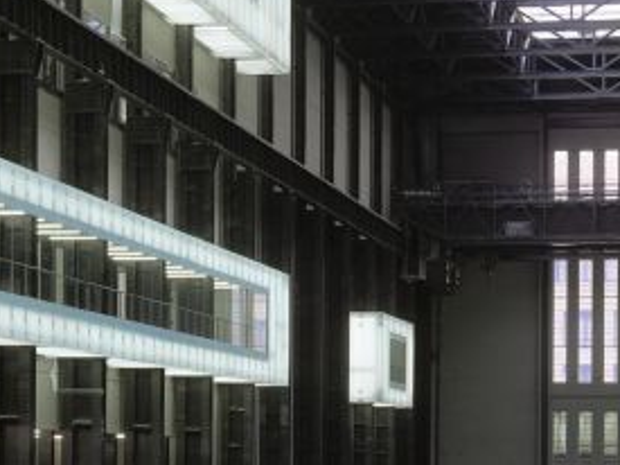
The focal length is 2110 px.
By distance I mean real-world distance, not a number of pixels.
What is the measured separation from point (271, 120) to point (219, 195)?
5259mm

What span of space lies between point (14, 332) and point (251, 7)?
836 inches

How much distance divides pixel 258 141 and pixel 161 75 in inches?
466

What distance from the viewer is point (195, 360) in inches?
2564

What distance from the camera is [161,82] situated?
64270mm

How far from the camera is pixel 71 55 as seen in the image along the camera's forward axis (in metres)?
56.8

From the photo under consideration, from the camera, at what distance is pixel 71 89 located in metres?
60.5

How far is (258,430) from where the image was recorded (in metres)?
78.0

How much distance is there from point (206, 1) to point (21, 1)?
1197 cm

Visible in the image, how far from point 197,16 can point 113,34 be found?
3648 millimetres

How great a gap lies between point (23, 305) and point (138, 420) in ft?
48.7

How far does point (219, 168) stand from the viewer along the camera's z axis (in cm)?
7400

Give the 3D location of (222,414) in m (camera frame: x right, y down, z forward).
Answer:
(-3.18, 6.56, 76.18)

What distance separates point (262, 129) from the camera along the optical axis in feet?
257

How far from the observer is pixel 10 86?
5560 cm

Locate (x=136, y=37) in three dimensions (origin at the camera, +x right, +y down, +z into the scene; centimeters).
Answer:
(-523, -587, 6366)

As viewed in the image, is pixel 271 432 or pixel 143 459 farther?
pixel 271 432

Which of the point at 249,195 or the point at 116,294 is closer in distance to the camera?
the point at 116,294

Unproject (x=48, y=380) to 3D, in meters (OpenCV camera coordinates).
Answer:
(-7.73, 4.36, 62.13)

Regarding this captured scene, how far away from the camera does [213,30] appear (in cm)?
6796
